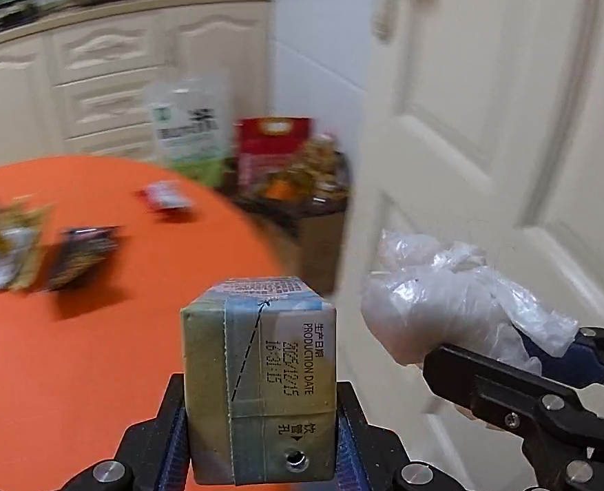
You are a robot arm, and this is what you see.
Operator: What is the Euclidean distance between the surface at <90, 100> and the surface at <355, 351>? Roughly is fine.
Robot: About 135 centimeters.
Operator: If I'm looking through this camera, how far away is the surface at <145, 129>? Roughly is fine.
Robot: About 168 centimeters from the camera.
Operator: Is the surface at <400, 164> less than 200 centimeters from the camera?
Robot: yes
